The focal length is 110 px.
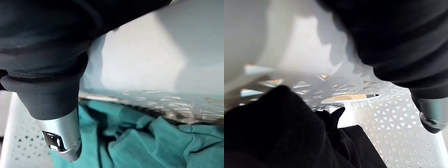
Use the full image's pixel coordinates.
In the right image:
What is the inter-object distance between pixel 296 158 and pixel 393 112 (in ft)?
0.617

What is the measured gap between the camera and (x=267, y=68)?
1.96 inches

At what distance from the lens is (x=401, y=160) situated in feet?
0.621

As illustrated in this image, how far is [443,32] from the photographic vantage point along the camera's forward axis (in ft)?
0.131

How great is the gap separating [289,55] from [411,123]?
22.9 cm

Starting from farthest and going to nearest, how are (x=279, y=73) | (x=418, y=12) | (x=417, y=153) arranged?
(x=417, y=153) → (x=279, y=73) → (x=418, y=12)

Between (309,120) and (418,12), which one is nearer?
(418,12)

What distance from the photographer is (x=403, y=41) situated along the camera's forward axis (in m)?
0.044

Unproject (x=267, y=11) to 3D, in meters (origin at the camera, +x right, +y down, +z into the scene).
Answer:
(-0.019, -0.020, 0.028)

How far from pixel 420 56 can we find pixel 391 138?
19.2cm

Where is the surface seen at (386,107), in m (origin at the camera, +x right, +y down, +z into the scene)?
(0.091, 0.039, 0.201)

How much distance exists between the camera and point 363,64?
75mm

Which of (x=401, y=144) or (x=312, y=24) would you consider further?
(x=401, y=144)

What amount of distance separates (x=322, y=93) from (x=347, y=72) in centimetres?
4.0

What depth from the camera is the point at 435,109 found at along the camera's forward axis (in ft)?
0.307

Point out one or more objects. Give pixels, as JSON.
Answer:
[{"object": "black clothes", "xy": [357, 147]}]

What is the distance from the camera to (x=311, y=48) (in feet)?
0.159

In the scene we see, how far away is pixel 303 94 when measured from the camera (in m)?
0.090
